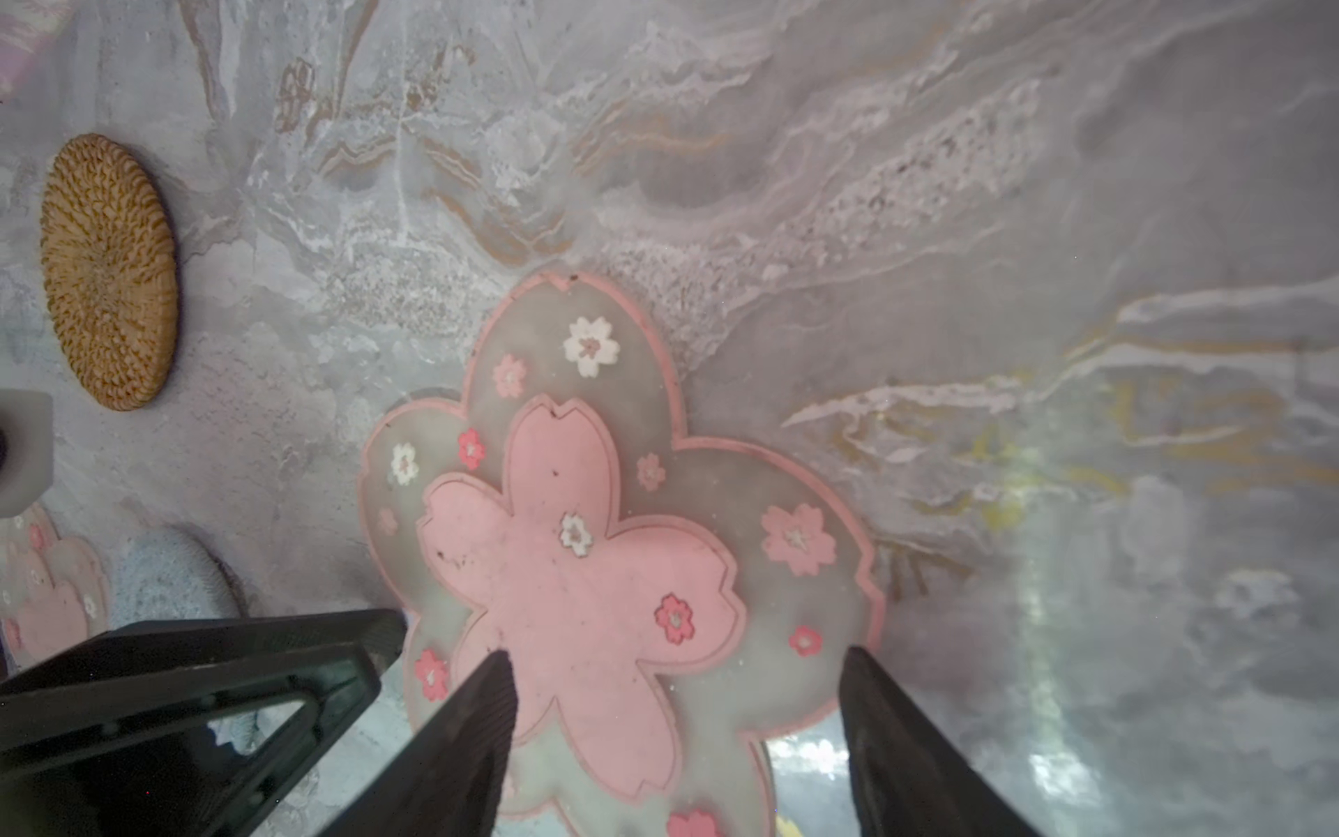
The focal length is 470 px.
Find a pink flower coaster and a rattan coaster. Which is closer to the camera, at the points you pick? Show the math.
Pink flower coaster: at (597, 542), depth ≈ 12.1 cm
Rattan coaster: at (132, 291), depth ≈ 18.9 cm
Depths: 12.1 < 18.9
Closer: pink flower coaster
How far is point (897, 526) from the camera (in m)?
0.09
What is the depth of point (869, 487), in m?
0.10
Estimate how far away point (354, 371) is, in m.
0.15
